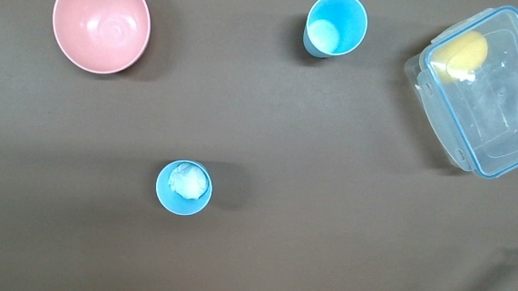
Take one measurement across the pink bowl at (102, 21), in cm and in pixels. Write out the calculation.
Real span ≈ 13.2 cm
Opposite edges: (53, 21), (150, 21)
Apparent span = 150 - 53 = 97 px
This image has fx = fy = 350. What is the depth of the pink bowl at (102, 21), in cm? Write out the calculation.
Depth = focal length · real span / apparent span = 350 · 13.2 / 97 = 47.6 cm
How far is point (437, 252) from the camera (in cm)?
56.7
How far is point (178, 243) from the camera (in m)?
0.577
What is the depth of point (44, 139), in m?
0.555
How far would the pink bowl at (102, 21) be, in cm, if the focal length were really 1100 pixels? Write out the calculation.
Depth = focal length · real span / apparent span = 1100 · 13.2 / 97 = 149.7 cm
